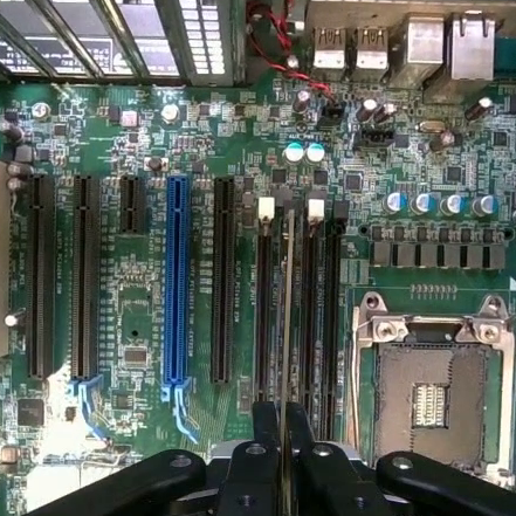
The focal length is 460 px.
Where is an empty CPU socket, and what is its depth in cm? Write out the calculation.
Pixel: (430, 401)
Endpoints: (378, 398), (482, 407)
Size in pixels = sqrt((482 - 378)**2 + (407 - 398)**2) = 104 px
Physical size ~ 4.8 cm
Distance = focal length * physical size / size in pixels = 460 * 4.8 / 104 = 21.2 cm
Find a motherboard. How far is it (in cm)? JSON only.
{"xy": [138, 328], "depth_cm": 21.0}
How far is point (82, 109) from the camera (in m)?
0.21
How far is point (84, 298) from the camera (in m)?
0.20
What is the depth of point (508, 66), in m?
0.20
